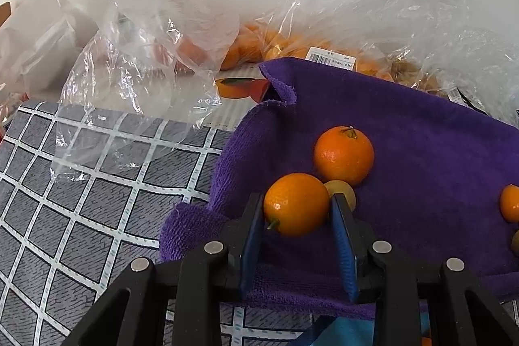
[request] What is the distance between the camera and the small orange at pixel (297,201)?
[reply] 9.9cm
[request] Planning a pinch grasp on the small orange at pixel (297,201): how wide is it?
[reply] 2.8cm
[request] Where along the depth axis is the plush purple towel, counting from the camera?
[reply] 21.5cm
